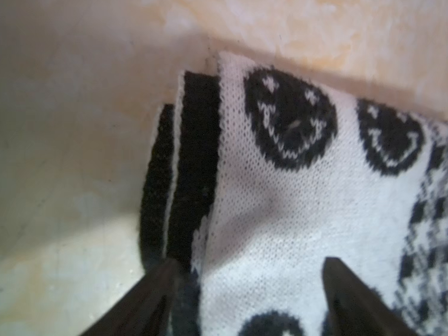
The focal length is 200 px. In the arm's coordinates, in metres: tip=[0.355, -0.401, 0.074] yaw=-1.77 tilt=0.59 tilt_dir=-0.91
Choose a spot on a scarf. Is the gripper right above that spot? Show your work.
Scarf: at (300, 210)
Spot straight below the gripper: (235, 251)
Offset right in the picture ≈ 0.042 m
Offset up in the picture ≈ 0.018 m
Picture right, in the arm's axes = (cos(yaw), sin(yaw)) = (cos(-1.77), sin(-1.77)) = (-0.198, -0.980)
Picture up, in the arm's axes = (-sin(yaw), cos(yaw)) = (0.980, -0.198)
Move = offset right × picture right + offset up × picture up = 0.042 × (-0.198, -0.980) + 0.018 × (0.980, -0.198) = (0.009, -0.045) m
New position = tip + move = (0.355, -0.401) + (0.009, -0.045) = (0.364, -0.446) m
Length of the move = √(0.009² + (-0.045)²) = 0.046 m
Lined up (within 0.02 m)? 0.046 ≥ 0.02, so no
